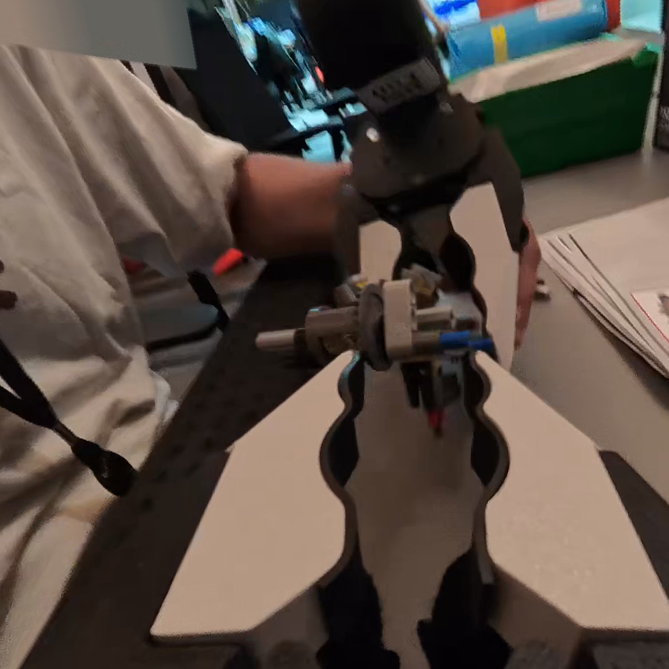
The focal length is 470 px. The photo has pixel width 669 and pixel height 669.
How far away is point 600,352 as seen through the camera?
28.9cm

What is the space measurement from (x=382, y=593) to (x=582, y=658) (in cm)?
17.1

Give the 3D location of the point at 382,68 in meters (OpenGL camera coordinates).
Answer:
(0.025, 0.118, -0.232)

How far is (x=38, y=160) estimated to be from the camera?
0.392 metres

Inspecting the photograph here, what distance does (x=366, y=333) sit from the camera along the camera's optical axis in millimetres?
150

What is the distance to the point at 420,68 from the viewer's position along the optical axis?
23.8cm

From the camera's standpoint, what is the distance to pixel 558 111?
0.547m

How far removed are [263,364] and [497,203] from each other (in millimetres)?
216

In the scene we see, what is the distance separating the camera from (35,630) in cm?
28.3

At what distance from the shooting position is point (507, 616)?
0.062 meters

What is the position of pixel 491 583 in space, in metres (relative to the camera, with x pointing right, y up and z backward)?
(0.023, -0.037, -0.062)

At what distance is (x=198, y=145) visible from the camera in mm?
463

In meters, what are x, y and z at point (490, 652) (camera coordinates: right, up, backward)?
(0.062, -0.128, -0.164)

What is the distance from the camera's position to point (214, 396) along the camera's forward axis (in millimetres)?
362
